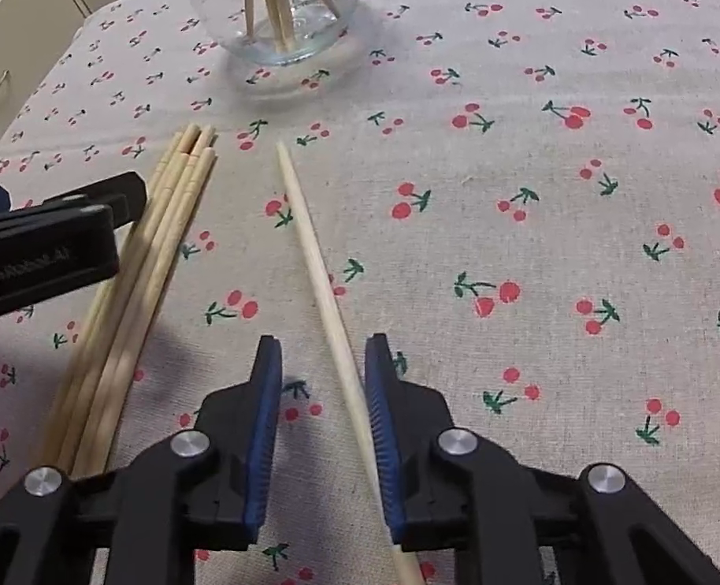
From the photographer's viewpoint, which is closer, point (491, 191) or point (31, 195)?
point (491, 191)

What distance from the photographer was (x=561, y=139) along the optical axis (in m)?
0.153

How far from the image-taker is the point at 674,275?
120 mm

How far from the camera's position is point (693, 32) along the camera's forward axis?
16.0cm

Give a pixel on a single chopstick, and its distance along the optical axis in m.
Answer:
[322,274], 0.151 m

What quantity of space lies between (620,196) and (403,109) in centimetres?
8.9

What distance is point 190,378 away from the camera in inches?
5.69

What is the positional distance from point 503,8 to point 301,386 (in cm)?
19.4

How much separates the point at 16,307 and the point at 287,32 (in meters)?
0.171

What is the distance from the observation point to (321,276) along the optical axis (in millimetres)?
151

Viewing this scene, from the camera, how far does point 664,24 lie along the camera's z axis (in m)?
0.167

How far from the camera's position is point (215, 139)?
201 millimetres

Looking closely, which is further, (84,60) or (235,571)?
(84,60)

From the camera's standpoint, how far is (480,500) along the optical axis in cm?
6.9

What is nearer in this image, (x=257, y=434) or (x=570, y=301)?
(x=257, y=434)

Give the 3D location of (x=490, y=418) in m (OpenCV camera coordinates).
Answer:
(0.033, 0.032, 0.118)

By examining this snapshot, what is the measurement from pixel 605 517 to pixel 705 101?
6.48 inches

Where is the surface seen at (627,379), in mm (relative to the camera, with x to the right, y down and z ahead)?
(70, 24, 112)
